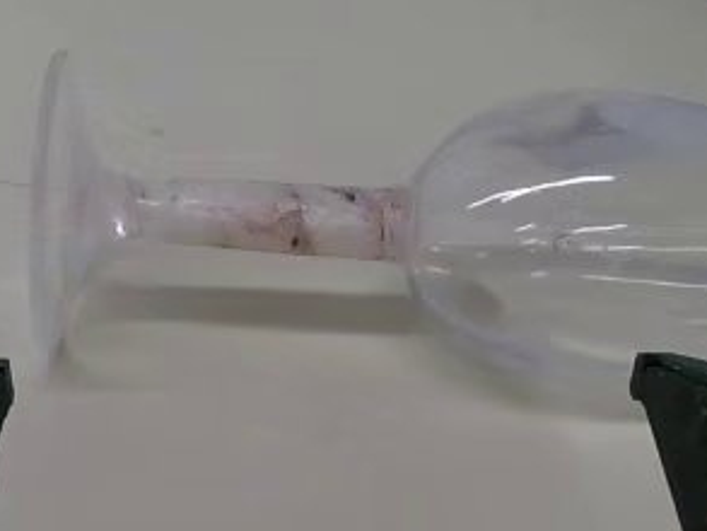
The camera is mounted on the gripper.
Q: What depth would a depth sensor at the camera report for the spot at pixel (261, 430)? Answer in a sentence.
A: From where the picture was taken, the spot at pixel (261, 430) is about 21.1 cm away.
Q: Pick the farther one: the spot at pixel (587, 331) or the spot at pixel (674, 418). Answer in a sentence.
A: Of the spot at pixel (587, 331) and the spot at pixel (674, 418), the more remote from the camera is the spot at pixel (587, 331).
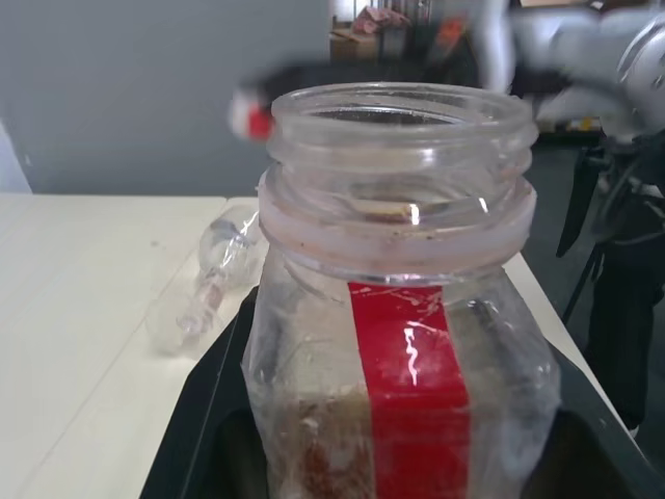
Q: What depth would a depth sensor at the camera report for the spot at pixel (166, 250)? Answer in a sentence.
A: From where the picture was taken, the spot at pixel (166, 250) is about 48.1 cm away.
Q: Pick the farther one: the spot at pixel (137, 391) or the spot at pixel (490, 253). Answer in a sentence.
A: Of the spot at pixel (137, 391) and the spot at pixel (490, 253), the more remote from the camera is the spot at pixel (137, 391).
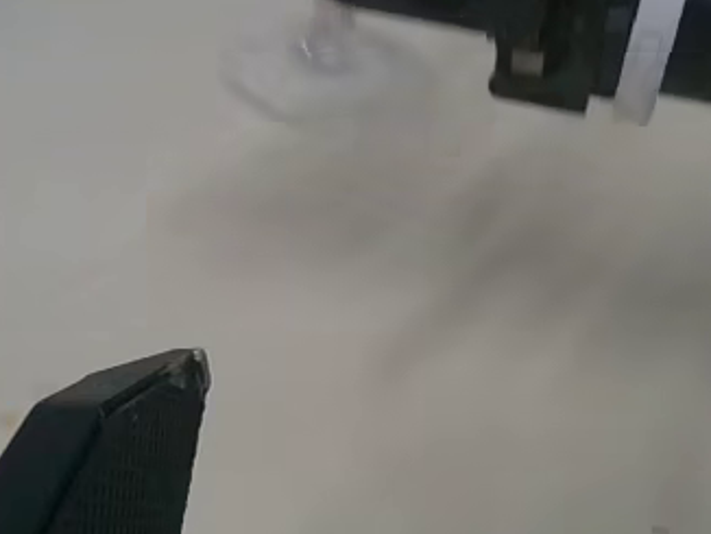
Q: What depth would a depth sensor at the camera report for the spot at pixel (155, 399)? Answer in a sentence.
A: From where the picture was taken, the spot at pixel (155, 399) is about 9.0 cm away.
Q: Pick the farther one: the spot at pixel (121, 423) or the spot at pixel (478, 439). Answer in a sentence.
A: Of the spot at pixel (121, 423) and the spot at pixel (478, 439), the more remote from the camera is the spot at pixel (478, 439).
